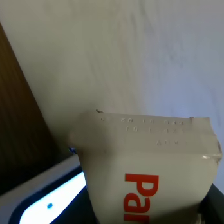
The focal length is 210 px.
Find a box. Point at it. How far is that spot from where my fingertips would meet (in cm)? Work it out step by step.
Where the fingertips would meet: pixel (142, 191), depth: about 9.5 cm
Box: pixel (145, 174), depth: about 6.4 cm
Forward = object depth - fingertip depth = 6.4 - 9.5 = -3.1 cm
Right of the fingertips: about 0.1 cm
Down from the fingertips: about -1.7 cm
Distance = sqrt(forward^2 + right^2 + down^2) = sqrt((-3.1)^2 + 0.1^2 + (-1.7)^2) = 3.5 cm
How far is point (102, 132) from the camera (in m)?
0.065
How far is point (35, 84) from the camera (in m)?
0.194
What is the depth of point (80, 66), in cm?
17.6
